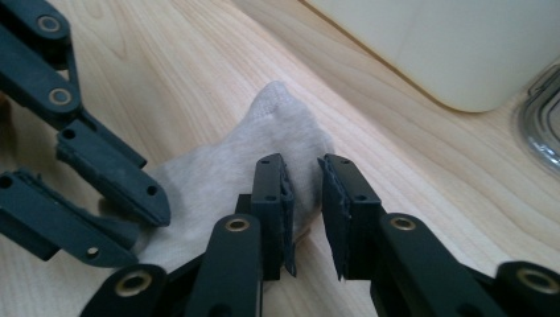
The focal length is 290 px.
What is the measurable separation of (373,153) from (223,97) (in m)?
0.087

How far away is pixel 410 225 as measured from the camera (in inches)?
2.55

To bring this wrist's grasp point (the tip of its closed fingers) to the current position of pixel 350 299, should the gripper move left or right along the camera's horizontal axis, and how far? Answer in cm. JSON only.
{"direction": "right", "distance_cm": 1.9}

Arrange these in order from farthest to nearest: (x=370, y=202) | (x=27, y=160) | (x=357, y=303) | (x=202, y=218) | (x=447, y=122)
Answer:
(x=447, y=122) → (x=27, y=160) → (x=357, y=303) → (x=202, y=218) → (x=370, y=202)

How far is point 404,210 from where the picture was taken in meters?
0.130

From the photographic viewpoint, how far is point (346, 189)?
0.236ft

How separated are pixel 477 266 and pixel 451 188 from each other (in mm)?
36

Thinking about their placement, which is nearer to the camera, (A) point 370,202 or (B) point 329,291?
(A) point 370,202

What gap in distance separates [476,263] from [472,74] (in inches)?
3.46

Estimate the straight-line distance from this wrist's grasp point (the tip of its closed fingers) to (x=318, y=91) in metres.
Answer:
0.072

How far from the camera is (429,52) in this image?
0.488 feet

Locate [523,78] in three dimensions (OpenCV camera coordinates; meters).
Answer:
(0.116, -0.038, 0.135)

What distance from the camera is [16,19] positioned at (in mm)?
81

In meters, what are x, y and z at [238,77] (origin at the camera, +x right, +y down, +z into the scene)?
(-0.024, -0.048, 0.170)

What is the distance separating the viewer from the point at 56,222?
7.5cm

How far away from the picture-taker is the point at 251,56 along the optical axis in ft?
0.591

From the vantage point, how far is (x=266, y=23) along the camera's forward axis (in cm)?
19.8

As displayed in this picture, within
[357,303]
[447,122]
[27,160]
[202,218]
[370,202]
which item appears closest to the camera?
[370,202]

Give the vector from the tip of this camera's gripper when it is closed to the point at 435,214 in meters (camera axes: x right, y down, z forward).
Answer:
(0.062, 0.019, 0.017)

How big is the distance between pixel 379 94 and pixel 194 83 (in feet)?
0.353

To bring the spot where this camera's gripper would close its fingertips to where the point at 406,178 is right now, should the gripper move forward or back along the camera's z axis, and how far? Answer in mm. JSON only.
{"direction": "forward", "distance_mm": 26}

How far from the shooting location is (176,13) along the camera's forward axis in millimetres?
201

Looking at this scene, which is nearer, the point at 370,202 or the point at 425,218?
the point at 370,202

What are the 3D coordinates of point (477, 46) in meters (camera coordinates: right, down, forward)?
(0.089, -0.050, 0.129)

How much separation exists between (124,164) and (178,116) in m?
0.071

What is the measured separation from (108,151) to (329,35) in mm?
161

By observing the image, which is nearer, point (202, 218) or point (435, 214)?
point (202, 218)
